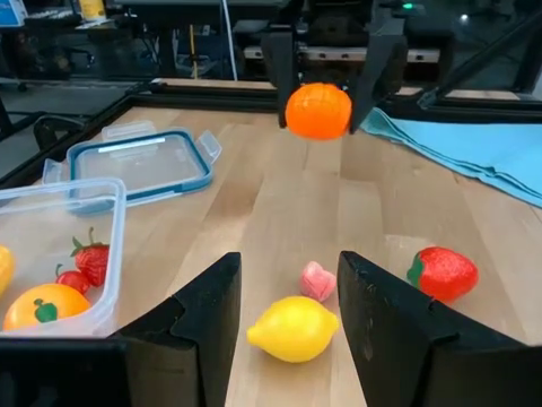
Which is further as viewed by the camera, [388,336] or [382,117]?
[382,117]

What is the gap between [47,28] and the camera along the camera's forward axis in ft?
5.906

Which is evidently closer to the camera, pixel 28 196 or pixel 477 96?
pixel 28 196

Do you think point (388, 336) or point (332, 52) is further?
point (332, 52)

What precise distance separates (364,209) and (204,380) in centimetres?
36.2

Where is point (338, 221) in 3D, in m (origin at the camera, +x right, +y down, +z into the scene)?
(0.070, 0.019, 0.389)

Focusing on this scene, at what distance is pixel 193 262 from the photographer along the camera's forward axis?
33.6 cm

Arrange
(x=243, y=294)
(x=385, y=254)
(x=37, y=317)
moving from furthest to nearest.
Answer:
(x=385, y=254) > (x=243, y=294) > (x=37, y=317)

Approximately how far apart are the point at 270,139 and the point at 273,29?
0.804 ft

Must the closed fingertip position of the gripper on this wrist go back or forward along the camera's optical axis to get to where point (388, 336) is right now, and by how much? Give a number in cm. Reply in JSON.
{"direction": "back", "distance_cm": 3.7}

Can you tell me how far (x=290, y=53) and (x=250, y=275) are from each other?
19.3 centimetres

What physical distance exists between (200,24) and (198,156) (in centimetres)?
59.3

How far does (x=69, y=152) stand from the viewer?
49.5 centimetres

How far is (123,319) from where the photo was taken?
28.3 centimetres

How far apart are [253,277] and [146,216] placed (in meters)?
0.151

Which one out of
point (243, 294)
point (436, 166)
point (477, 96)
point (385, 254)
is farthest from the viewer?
point (477, 96)

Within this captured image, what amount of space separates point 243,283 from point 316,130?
0.142 metres

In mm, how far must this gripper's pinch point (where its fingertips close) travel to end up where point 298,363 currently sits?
172

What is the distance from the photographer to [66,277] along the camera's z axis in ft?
0.954

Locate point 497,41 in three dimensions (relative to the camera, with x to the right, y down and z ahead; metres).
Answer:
(0.328, -0.235, 0.539)

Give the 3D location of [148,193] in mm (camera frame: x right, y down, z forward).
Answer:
(-141, -11, 416)

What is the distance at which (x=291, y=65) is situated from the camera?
309mm

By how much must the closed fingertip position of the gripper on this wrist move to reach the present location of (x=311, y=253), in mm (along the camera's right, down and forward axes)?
(31, 27, 238)

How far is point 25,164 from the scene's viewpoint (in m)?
0.453

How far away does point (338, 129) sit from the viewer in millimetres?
279

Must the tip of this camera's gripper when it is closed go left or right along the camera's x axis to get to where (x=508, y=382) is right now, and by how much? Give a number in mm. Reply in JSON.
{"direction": "right", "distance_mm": 22}

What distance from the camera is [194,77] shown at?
252.8 cm
